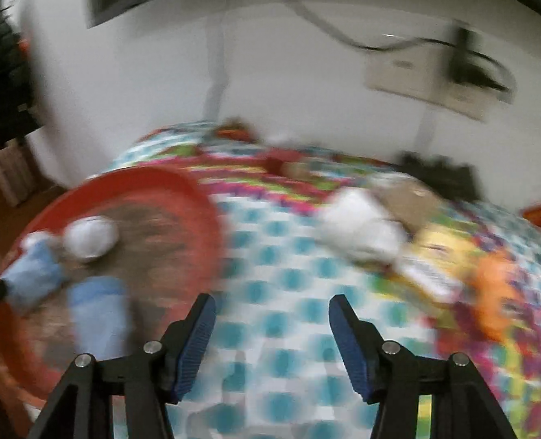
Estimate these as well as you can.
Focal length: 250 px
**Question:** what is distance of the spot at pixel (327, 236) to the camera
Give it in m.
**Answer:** It's roughly 0.224 metres from the lens.

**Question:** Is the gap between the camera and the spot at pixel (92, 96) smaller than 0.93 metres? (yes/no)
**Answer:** Yes

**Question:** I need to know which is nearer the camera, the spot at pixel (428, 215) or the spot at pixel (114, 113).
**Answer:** It's the spot at pixel (428, 215).

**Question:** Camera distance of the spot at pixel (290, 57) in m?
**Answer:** The spot at pixel (290, 57) sits about 0.312 metres away.

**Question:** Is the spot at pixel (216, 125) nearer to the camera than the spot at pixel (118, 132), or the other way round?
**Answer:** It's the spot at pixel (216, 125).

